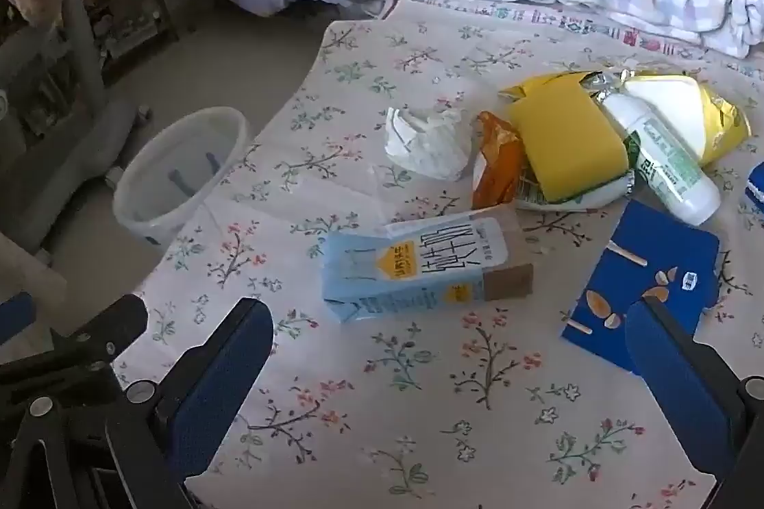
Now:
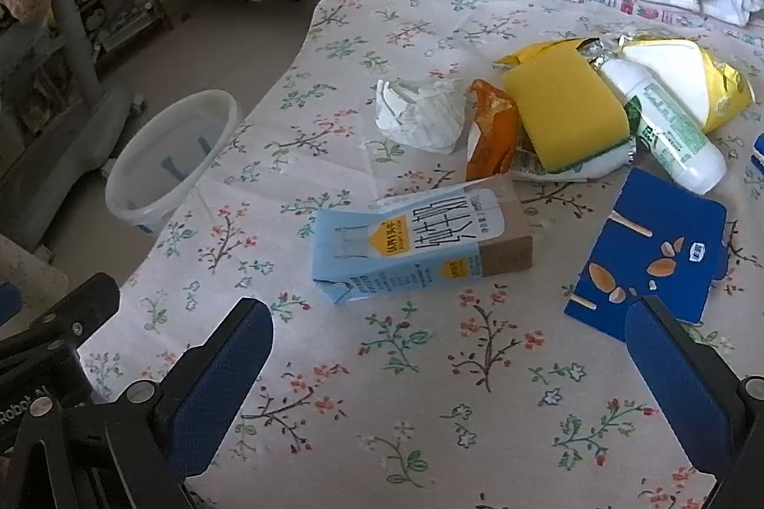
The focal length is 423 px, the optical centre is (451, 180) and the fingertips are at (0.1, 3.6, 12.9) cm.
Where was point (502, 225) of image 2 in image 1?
[505, 253]
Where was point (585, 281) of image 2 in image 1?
[582, 307]
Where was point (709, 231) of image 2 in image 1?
[702, 260]
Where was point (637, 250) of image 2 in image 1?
[632, 278]
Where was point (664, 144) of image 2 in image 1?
[662, 177]
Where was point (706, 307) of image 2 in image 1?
[697, 333]
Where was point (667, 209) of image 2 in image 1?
[662, 239]
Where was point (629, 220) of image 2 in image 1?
[625, 250]
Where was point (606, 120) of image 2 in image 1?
[606, 153]
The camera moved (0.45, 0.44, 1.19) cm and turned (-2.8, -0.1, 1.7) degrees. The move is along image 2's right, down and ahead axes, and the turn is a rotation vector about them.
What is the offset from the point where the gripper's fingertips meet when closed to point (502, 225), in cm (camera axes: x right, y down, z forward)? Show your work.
In image 1: (505, 253)
Lens distortion: small
Without the rotation = (505, 253) rotated by (2.8, 0.1, -1.7) degrees = (507, 230)
Disparity in x = 507 − 502 = 5 px, too small to triangulate
Estimated depth ≈ 21.8 cm
Right of the camera = (x − centre x) × depth / focal length = (502 − 451) × 21.8 / 423 = 2.6 cm
Down from the camera = (y − centre y) × depth / focal length = (225 − 180) × 21.8 / 423 = 2.3 cm
Offset = (right, down, depth) − fingertips = (2.6, 2.3, 21.8) − (0.1, 3.6, 12.9) = (2.5, -1.3, 8.9) cm
Between the fingers? no
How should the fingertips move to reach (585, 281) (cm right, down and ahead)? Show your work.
In image 1: (582, 307)
Lens distortion: small
Without the rotation = (582, 307) rotated by (2.8, 0.1, -1.7) degrees = (584, 281)
Disparity in x = 584 − 585 = -1 px, too small to triangulate
Estimated depth ≈ 20.6 cm
Right of the camera ≈ 6.9 cm
Down from the camera ≈ 5.2 cm
Offset = (right, down, depth) − fingertips = (6.9, 5.2, 20.6) − (0.1, 3.6, 12.9) = (6.8, 1.6, 7.7) cm
Between the fingers? no
